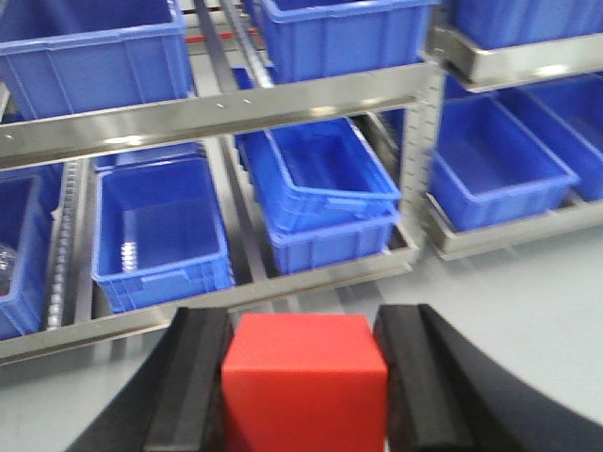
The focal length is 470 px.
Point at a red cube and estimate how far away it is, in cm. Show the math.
Pixel: (304, 376)
Edge pixels: (222, 383), (386, 383)
Size in the image = 386 - 222 = 164 px
Physical size ≈ 3.3 cm
Distance = focal length · physical size / size in the image = 470 · 3.3 / 164 = 9.5 cm
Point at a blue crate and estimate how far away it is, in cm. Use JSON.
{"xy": [160, 207], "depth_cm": 149.6}
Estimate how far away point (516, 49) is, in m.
1.090
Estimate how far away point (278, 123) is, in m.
1.044
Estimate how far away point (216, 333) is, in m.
0.105
